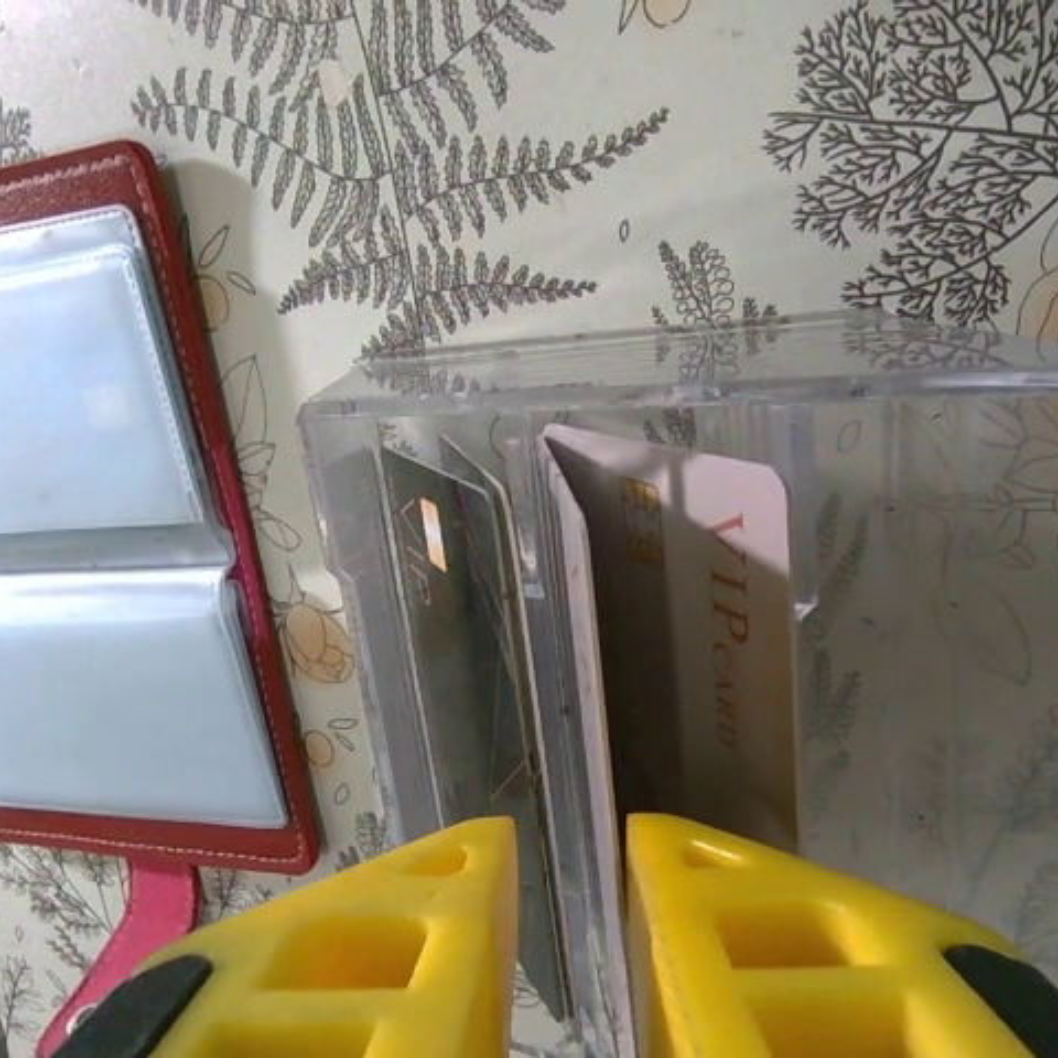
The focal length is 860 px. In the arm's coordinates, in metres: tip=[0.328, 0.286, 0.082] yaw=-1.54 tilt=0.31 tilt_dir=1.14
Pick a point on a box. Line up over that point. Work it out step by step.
Box: pixel (997, 664)
Going straight down, the gripper lands at: (599, 790)
Offset right in the image ≈ 0.055 m
Offset up in the image ≈ -0.003 m
Image right, in the arm's axes = (cos(yaw), sin(yaw)) = (cos(-1.54), sin(-1.54)) = (0.031, -1.000)
Image up, in the arm's axes = (-sin(yaw), cos(yaw)) = (1.000, 0.031)
Move = offset right × image right + offset up × image up = 0.055 × (0.031, -1.000) + (-0.003) × (1.000, 0.031) = (-0.001, -0.055) m
Goal = tip + move = (0.328, 0.286) + (-0.001, -0.055) = (0.327, 0.231) m
Distance to move = √((-0.001)² + (-0.055)²) = 0.055 m
Lined up to begin with (within 0.02 m)? 0.055 ≥ 0.02, so no
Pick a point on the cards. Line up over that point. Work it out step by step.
Cards: pixel (699, 640)
Going straight down, the gripper lands at: (599, 790)
Offset right in the image ≈ 0.011 m
Offset up in the image ≈ 0.021 m
Image right, in the arm's axes = (cos(yaw), sin(yaw)) = (cos(-1.54), sin(-1.54)) = (0.031, -1.000)
Image up, in the arm's axes = (-sin(yaw), cos(yaw)) = (1.000, 0.031)
Move = offset right × image right + offset up × image up = 0.011 × (0.031, -1.000) + 0.021 × (1.000, 0.031) = (0.021, -0.010) m
Goal = tip + move = (0.328, 0.286) + (0.021, -0.010) = (0.349, 0.276) m
Distance to move = √(0.021² + (-0.010)²) = 0.023 m
Lined up to begin with (within 0.02 m)? 0.023 ≥ 0.02, so no
